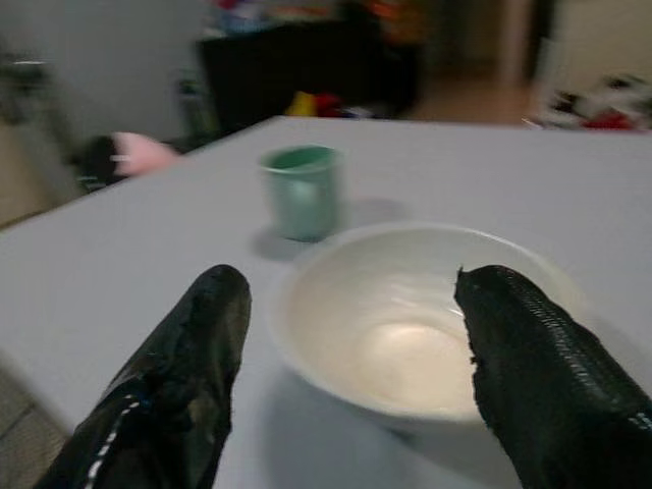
The surface at (371, 387) is less than 13 cm from camera, true? Answer: Nope
Between the surface at (424, 462) and the surface at (302, 302), which is at greater depth? Answer in a sentence. Answer: Measured from the camera, the farther of the surface at (424, 462) and the surface at (302, 302) is the surface at (302, 302).
farther from camera: the surface at (329, 246) than the surface at (220, 269)? Answer: Yep
Can you tell me whether the surface at (386, 290) or the surface at (224, 308) is closer to the camera? Answer in a sentence. Answer: Checking the surface at (386, 290) against the surface at (224, 308), the one with less depth is the surface at (224, 308).
